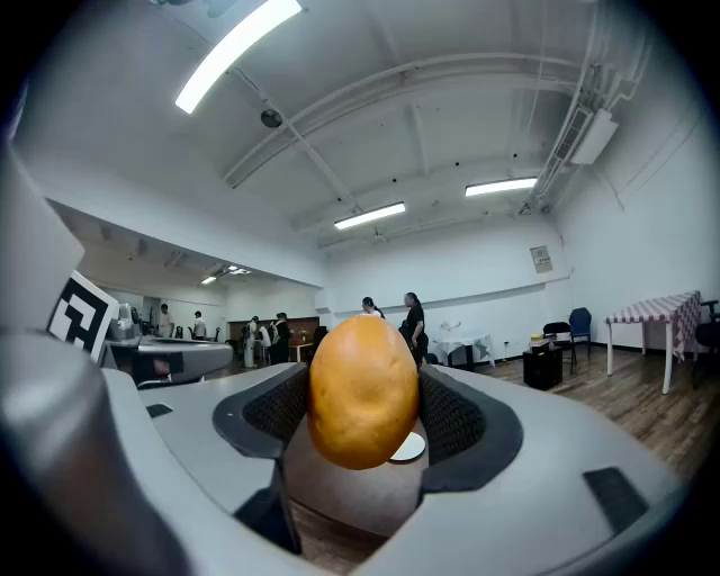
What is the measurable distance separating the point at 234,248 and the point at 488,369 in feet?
16.873

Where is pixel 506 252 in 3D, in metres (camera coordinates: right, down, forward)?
(3.281, -0.689, 3.134)

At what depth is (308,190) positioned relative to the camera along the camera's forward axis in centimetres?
296.0

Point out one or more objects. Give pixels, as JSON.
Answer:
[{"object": "potato", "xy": [362, 390]}]

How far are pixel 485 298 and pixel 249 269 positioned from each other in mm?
4782

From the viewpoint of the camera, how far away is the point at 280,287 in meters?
5.578

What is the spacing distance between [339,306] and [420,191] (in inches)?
135.54

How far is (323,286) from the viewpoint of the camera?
15.188 feet

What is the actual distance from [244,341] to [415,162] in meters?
6.483

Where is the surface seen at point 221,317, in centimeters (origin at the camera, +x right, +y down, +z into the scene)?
(-604.2, 150.0, 608.0)

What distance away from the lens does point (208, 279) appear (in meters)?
5.369

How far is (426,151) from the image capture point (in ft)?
7.097

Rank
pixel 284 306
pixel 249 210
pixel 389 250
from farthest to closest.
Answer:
pixel 284 306, pixel 389 250, pixel 249 210

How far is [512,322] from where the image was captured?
2.932 m

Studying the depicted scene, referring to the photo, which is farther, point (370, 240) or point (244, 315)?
point (244, 315)

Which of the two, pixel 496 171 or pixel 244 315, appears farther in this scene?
pixel 244 315

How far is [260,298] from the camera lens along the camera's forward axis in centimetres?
590.7

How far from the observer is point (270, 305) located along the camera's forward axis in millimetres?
5638
